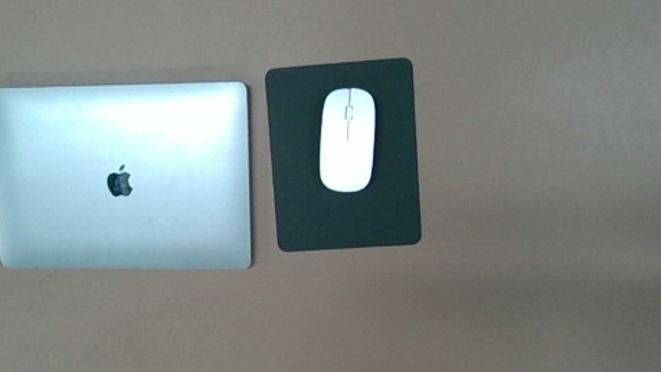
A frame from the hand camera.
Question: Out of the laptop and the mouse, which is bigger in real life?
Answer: the laptop

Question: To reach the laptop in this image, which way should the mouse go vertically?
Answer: down

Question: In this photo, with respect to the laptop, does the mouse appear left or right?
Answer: right

